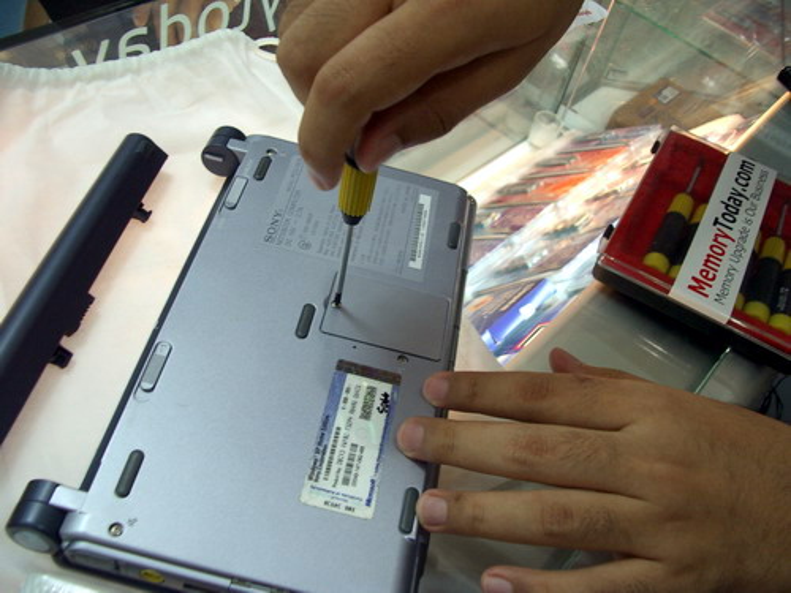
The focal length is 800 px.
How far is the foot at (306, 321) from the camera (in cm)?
40.6
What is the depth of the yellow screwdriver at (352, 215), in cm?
36.2
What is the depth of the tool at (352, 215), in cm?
36.2
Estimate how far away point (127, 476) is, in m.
0.335
